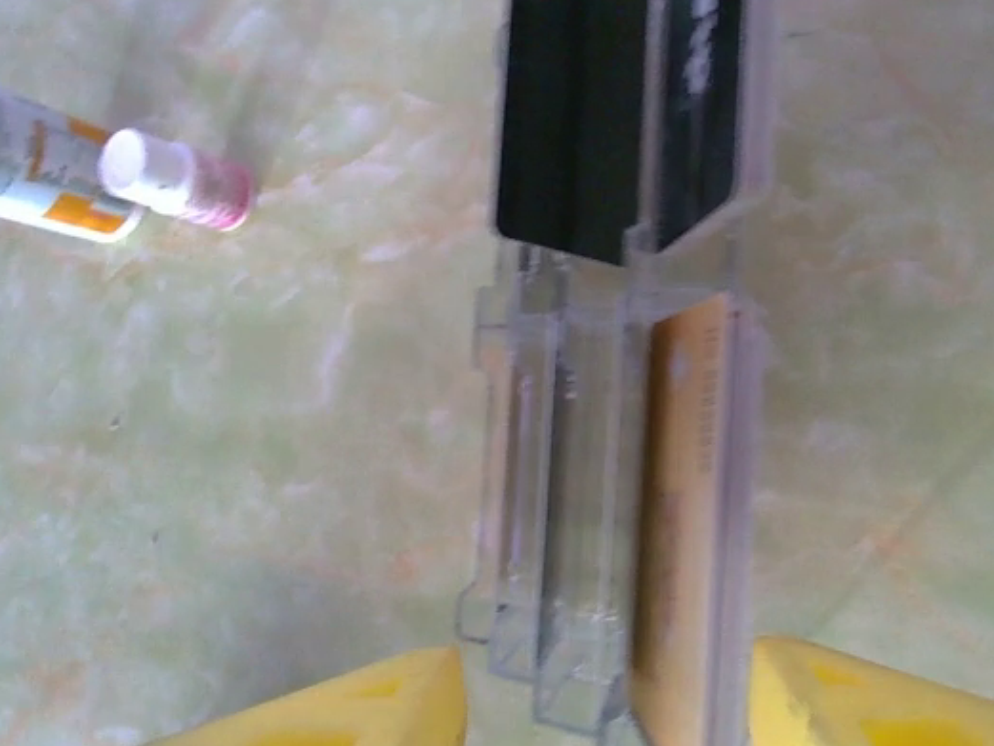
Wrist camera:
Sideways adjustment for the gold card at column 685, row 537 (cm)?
Right by 1.5 centimeters.
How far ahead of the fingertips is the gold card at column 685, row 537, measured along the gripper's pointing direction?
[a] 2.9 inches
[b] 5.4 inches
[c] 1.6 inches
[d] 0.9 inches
[c]
